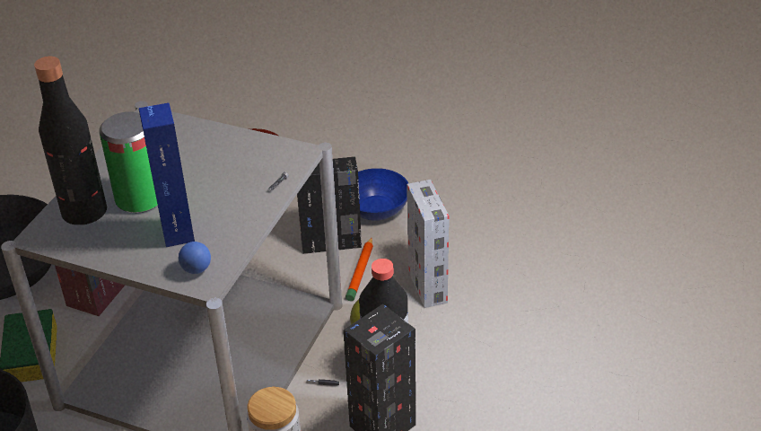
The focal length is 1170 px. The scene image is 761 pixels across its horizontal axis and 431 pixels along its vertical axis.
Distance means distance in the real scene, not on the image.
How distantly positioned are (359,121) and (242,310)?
53.6 centimetres

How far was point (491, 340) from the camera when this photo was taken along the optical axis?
177.5cm

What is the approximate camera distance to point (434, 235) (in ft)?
5.695

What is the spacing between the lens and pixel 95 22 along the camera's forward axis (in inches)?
98.53

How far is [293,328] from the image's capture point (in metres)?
1.789

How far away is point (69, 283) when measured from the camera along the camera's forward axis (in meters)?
1.809

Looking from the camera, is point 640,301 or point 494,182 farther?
point 494,182

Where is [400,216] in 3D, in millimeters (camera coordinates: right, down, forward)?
(35, 2, 1998)

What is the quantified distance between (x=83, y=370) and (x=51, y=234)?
308mm

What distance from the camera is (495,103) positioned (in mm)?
2241

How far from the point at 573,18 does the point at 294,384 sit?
44.75 inches

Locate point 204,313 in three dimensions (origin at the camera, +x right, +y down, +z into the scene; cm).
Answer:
(-27.5, 15.3, 181.7)

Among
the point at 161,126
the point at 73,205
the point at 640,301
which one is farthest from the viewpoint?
the point at 640,301

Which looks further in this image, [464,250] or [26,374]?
[464,250]

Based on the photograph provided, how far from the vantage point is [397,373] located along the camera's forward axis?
61.02 inches

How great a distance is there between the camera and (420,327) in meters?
1.800

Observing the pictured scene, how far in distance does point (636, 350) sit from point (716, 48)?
34.38 inches
